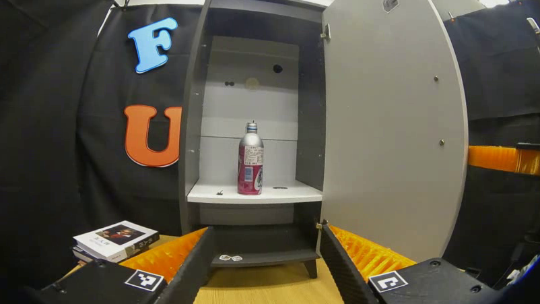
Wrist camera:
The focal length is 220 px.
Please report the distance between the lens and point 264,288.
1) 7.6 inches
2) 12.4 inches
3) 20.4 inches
3

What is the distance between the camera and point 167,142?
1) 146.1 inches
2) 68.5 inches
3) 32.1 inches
3

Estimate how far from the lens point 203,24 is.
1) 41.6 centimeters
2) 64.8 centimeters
1

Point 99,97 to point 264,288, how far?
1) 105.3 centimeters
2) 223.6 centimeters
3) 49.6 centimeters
1

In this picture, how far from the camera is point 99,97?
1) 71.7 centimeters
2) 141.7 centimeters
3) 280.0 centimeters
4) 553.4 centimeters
1

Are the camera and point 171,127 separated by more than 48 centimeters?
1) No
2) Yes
2

